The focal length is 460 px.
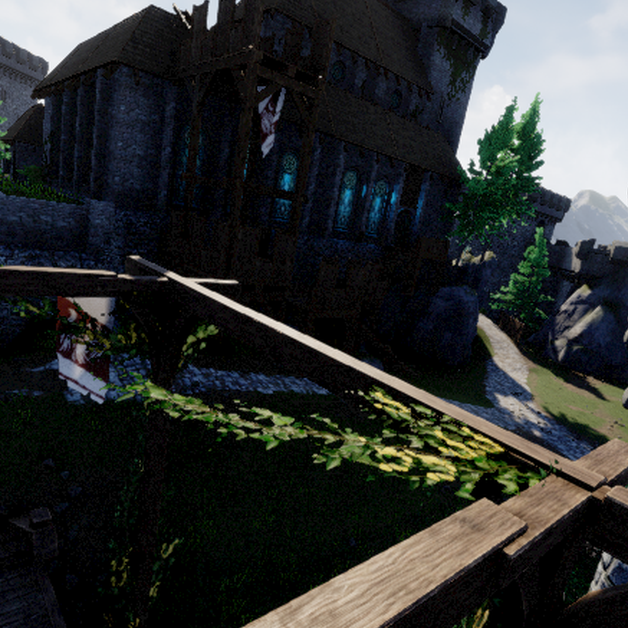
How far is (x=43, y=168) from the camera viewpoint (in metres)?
31.0

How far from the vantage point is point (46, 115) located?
98.8 ft

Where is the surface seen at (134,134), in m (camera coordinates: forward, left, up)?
(20.72, 8.03, 8.00)

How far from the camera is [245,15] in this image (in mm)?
16200

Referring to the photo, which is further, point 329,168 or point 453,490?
point 329,168

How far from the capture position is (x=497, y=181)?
1296 inches

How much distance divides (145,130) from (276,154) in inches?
277

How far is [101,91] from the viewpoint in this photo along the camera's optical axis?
21.0m

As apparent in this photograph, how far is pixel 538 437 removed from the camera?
24.3m

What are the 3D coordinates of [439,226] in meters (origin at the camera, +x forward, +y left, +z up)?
(37.32, -10.04, 6.99)

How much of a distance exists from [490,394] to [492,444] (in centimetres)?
2936

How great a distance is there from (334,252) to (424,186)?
986 centimetres

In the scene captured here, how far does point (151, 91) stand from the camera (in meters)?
20.7

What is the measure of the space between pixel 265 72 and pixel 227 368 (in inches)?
423

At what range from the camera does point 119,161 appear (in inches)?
811

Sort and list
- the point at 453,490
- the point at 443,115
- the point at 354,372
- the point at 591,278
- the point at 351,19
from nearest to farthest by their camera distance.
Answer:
1. the point at 354,372
2. the point at 453,490
3. the point at 351,19
4. the point at 443,115
5. the point at 591,278

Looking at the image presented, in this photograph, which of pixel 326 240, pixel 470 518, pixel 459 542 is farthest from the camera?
pixel 326 240

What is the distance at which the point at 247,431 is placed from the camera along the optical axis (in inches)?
595

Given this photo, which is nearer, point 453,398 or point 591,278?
point 453,398

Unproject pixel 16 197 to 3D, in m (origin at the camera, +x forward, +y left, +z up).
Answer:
(17.76, 11.47, 4.47)

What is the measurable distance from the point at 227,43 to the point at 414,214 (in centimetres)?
2085

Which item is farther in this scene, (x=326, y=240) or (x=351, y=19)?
(x=351, y=19)

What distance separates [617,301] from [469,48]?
2564 cm
